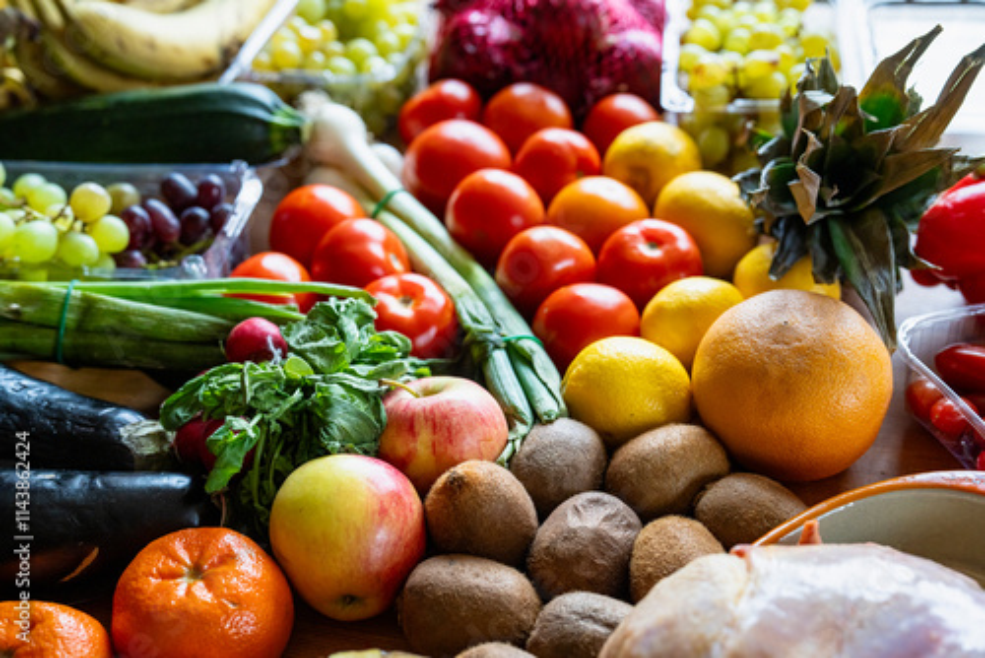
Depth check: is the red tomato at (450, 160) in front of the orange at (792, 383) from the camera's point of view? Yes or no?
No.
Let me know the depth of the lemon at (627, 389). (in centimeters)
The camera is 69.3 cm from the lemon at (627, 389).
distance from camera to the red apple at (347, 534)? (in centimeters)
Close to 60.6 cm.
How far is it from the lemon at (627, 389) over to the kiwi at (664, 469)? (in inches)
That's roughly 2.4 in.
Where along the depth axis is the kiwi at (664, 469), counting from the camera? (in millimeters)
About 650 mm.
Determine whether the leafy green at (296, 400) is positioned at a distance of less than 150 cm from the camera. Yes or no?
Yes.
